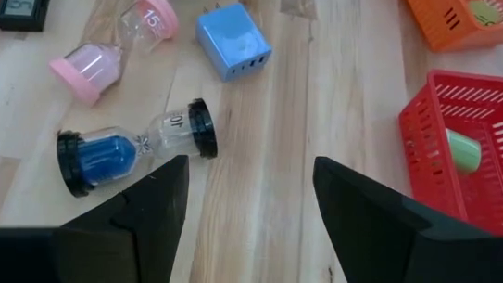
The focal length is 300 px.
The estimated width of the blue block is 5 cm.
Of the blue block and the pink timer at pixel x=88, y=69, the camera is closer to the pink timer.
The real-world distance between the pink timer at pixel x=88, y=69 and the blue block at pixel x=230, y=37 is approximately 11 cm.
The distance between the lens and the black-capped blue sand timer at pixel x=98, y=154 is 20 cm.
